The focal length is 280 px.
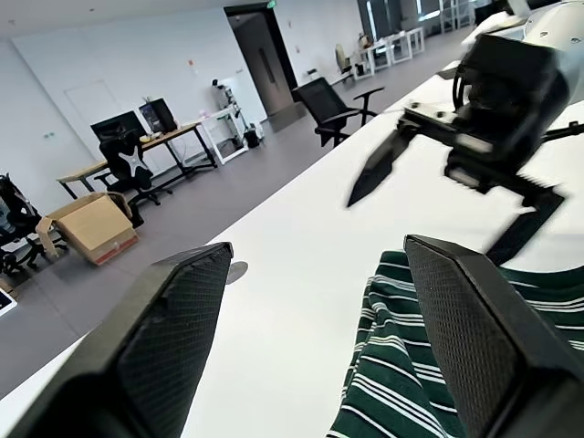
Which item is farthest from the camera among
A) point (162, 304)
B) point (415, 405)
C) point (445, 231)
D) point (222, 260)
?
point (445, 231)

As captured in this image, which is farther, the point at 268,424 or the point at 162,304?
the point at 268,424

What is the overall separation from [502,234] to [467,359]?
0.203 metres

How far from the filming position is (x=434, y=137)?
0.233 m

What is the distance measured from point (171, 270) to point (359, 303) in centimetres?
25.6

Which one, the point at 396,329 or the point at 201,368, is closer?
the point at 201,368

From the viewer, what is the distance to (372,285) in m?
0.310

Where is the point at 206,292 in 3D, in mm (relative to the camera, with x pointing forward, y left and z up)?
(81, 28, -17)

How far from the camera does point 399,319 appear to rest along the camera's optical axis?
0.260 meters

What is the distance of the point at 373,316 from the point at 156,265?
24.3cm

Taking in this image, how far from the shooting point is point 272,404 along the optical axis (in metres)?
0.236

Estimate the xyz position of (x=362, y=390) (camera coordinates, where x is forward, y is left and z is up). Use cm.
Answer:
(20.9, -4.7, -11.7)

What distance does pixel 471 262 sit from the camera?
0.068m

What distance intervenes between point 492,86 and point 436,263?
0.614ft

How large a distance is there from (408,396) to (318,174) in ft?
1.894

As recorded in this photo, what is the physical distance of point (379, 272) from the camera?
32.3 centimetres

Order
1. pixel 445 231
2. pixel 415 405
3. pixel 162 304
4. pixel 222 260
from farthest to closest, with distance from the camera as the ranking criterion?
pixel 445 231 > pixel 415 405 > pixel 222 260 > pixel 162 304

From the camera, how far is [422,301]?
9.0 cm

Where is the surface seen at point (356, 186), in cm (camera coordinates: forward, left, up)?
(25.9, -5.2, 4.5)

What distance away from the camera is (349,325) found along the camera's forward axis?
278 millimetres

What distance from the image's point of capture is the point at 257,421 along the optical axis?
228 mm

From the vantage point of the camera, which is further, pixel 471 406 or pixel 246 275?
pixel 246 275

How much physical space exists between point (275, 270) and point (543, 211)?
0.305 metres
